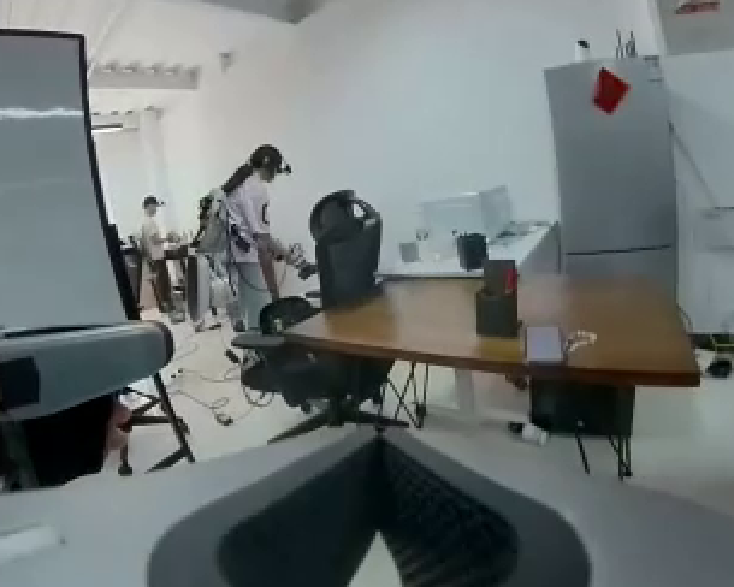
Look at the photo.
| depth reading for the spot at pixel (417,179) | 8.1 feet |
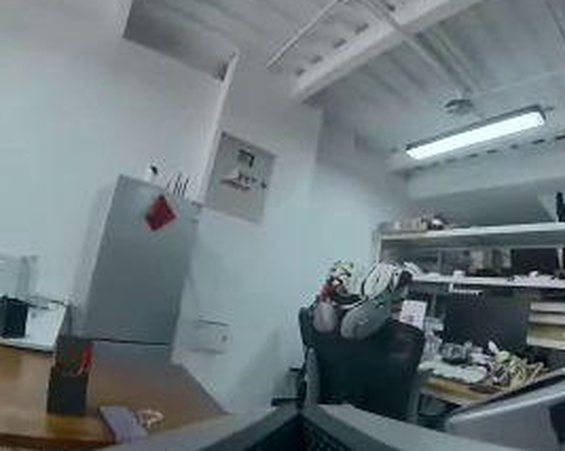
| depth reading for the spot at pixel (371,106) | 9.9 feet |
